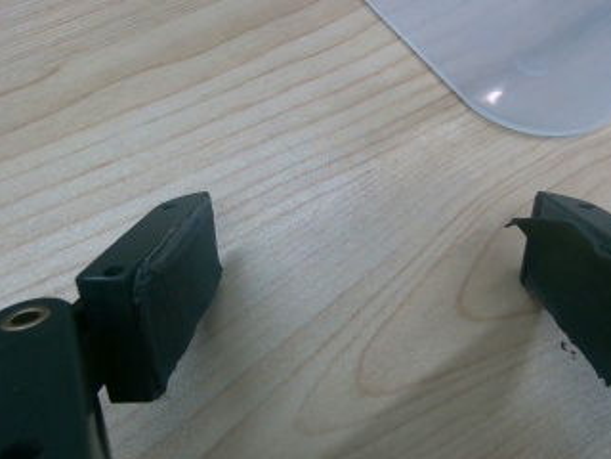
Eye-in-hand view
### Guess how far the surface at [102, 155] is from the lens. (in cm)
12.4 cm

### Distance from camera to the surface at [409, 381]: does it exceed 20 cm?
no

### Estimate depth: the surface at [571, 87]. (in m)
0.123 m

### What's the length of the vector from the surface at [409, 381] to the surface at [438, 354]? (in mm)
9 mm

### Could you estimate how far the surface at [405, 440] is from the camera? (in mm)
89 mm

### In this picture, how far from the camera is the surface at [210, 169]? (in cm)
12.0 cm

